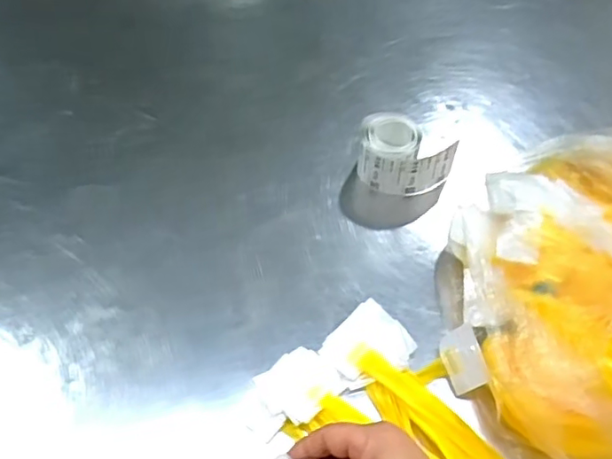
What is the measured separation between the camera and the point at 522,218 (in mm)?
576

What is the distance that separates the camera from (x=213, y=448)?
1.732ft

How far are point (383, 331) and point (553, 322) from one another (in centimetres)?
15.6

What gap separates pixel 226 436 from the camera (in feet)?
1.745

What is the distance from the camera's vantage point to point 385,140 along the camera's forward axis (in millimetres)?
658

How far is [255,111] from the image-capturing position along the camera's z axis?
0.758 metres

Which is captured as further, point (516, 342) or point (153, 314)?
point (153, 314)

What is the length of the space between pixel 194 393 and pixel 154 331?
3.17 inches

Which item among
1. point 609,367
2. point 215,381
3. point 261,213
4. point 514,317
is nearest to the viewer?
point 609,367

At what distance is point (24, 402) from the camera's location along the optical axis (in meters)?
0.555

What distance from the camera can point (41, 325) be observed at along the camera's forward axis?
1.967ft

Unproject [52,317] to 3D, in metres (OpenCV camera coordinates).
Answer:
(-0.260, 0.091, 0.604)

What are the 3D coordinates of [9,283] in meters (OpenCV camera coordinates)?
(-0.315, 0.057, 0.626)

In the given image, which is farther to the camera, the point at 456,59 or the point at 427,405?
the point at 456,59

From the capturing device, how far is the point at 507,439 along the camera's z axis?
526 mm

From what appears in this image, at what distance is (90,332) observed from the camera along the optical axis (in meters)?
0.596

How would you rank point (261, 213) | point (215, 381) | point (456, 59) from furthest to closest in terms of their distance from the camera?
point (456, 59) > point (261, 213) > point (215, 381)

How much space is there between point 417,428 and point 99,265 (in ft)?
1.216

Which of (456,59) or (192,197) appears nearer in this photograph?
(192,197)

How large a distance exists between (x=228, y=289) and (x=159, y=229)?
4.43 inches

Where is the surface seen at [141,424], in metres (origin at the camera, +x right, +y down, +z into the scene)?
(-0.152, 0.180, 0.543)

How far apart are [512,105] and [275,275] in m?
0.404

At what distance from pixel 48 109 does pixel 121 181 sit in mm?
167
